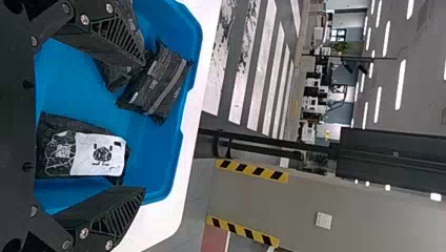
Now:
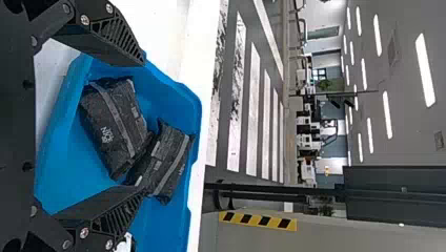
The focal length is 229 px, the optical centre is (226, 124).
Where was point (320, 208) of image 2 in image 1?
[314, 169]
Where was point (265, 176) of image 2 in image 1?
[265, 133]
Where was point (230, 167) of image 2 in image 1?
[232, 119]
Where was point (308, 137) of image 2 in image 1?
[314, 99]
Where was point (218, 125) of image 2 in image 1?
[224, 75]
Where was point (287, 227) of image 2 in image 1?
[279, 178]
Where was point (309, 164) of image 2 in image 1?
[311, 127]
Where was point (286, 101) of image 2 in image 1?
[298, 60]
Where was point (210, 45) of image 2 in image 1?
out of view
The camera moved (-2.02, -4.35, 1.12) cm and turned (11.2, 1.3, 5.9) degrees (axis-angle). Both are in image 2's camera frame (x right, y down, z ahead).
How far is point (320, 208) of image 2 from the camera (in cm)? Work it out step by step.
Same point in image 1: (314, 169)
Lens distortion: small
Corrected for the turn = (314, 169) rotated by (-11.2, -1.3, -5.9) degrees = (320, 208)
Disparity in x = 320 - 320 = 0 px, too small to triangulate
Depth ≈ 1171.8 cm
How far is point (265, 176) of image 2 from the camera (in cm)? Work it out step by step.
Same point in image 1: (265, 133)
Lens distortion: small
Corrected for the turn = (265, 133) rotated by (-11.2, -1.3, -5.9) degrees = (264, 175)
Disparity in x = 264 - 265 = -1 px, too small to triangulate
Depth ≈ 444.5 cm
